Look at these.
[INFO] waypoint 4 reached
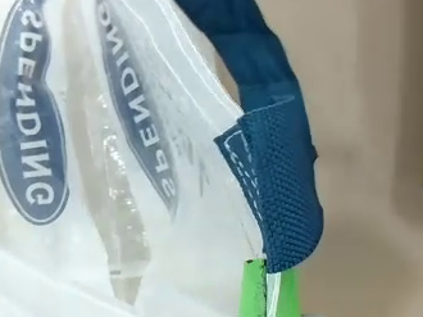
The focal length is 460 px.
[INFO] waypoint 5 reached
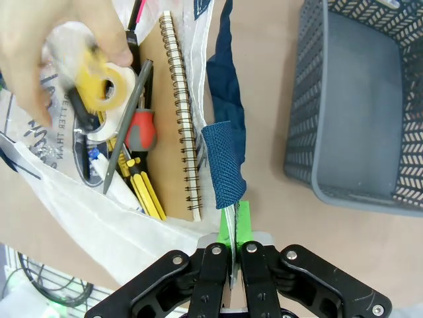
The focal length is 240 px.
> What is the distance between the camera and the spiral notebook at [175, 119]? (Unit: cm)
It's roughly 21.5 cm from the lens.
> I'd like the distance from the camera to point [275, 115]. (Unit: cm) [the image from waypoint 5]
About 32.3 cm from the camera.
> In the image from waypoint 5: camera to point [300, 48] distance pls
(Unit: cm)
It's 30.0 cm away.
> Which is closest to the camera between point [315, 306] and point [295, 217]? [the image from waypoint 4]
Point [295, 217], it seems.
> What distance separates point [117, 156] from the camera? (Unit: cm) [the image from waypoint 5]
I'd say 24.3 cm.
